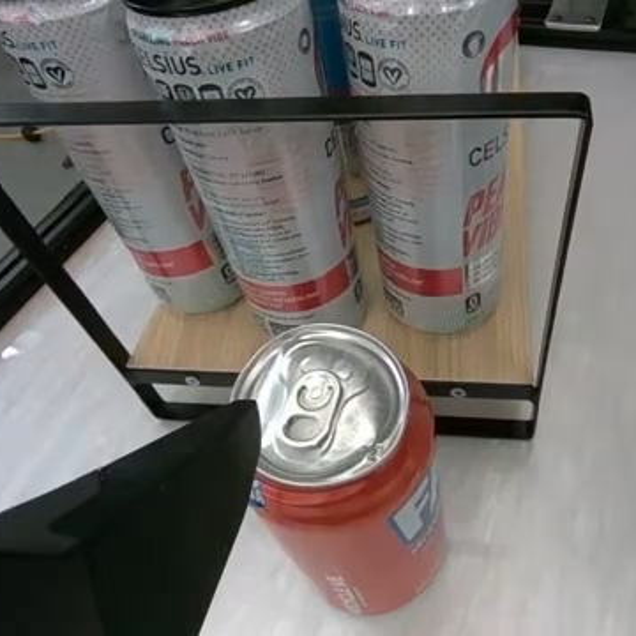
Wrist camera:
Trimming the picture strip by strip from its top, does the silver can at <62, 36> survive longer than the red can at <345, 502>? -> No
Suppose the silver can at <62, 36> is centered in the frame; which way should the camera turn to center the red can at <345, 502> instead, left or right? -> Right
If the silver can at <62, 36> stays put and the red can at <345, 502> is nudged so they separate, which way is the red can at <345, 502> nudged, left or right, as the camera sees it? -> Right
